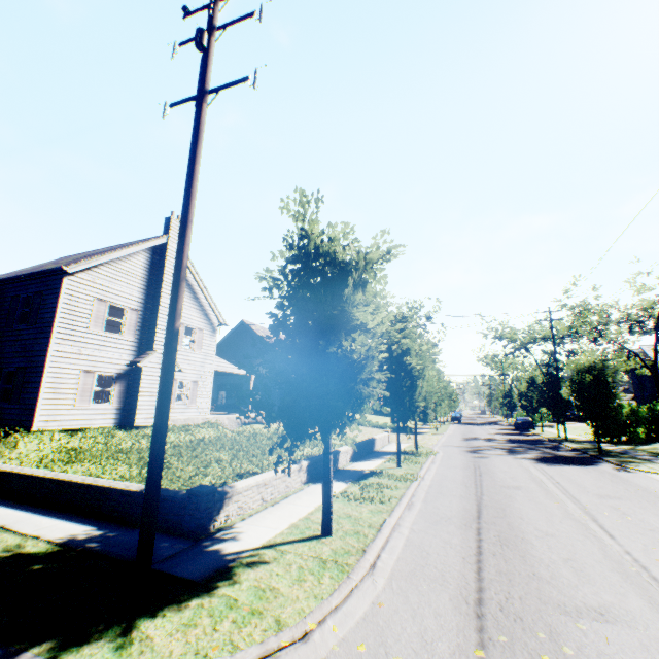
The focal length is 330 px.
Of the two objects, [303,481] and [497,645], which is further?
[303,481]

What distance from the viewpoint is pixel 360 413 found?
22.7 feet

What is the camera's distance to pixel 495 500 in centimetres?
1003

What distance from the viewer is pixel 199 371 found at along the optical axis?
22016mm

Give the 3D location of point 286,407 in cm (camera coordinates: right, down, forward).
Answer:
(-85, 154, 653)

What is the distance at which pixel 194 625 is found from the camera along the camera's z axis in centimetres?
404

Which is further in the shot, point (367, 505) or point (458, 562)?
point (367, 505)

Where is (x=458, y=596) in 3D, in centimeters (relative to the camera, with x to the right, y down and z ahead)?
(195, 403, 496)

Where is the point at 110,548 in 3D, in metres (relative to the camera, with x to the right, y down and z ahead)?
(-4.06, 4.06, 6.11)

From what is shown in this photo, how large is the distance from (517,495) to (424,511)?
3888 millimetres

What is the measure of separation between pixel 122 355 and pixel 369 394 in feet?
50.6

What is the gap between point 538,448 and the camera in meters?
23.2

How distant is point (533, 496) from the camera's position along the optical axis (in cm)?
1056

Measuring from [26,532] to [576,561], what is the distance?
1081cm

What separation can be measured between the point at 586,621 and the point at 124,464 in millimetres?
13974

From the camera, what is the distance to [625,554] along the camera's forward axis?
6473mm

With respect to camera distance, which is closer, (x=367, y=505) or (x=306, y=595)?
(x=306, y=595)

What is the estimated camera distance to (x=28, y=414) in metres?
13.7

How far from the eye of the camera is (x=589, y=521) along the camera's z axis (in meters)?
8.34

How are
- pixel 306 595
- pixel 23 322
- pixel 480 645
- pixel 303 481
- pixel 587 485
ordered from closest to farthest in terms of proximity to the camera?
pixel 480 645, pixel 306 595, pixel 303 481, pixel 587 485, pixel 23 322

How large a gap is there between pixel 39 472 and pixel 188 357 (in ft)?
41.0

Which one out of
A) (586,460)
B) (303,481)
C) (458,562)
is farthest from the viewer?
(586,460)

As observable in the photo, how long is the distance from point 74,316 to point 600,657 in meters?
19.1
